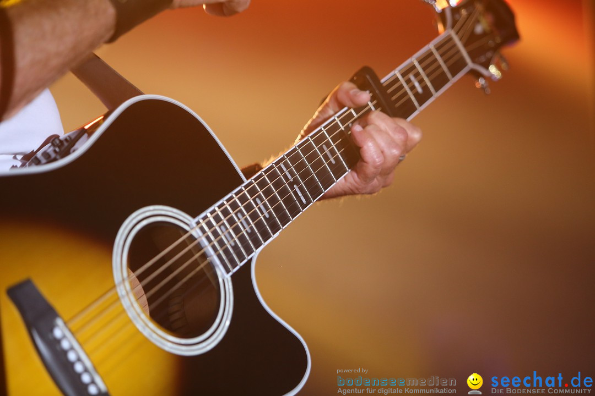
> The guitar neck at [322, 158] is it farther from camera than the sound hole at [174, 280]?
yes
> If I'm looking through this camera, how far away is point [15, 147]? Round it. Answer in a sentence.
Point [15, 147] sits 60 centimeters from the camera.
> Distance from camera to point [113, 207]: does it exceed 20 centimeters?
yes
> please estimate depth for point [63, 49]
Round it. Answer in a sentence.
From the lens, point [63, 49] is about 47 centimeters away.
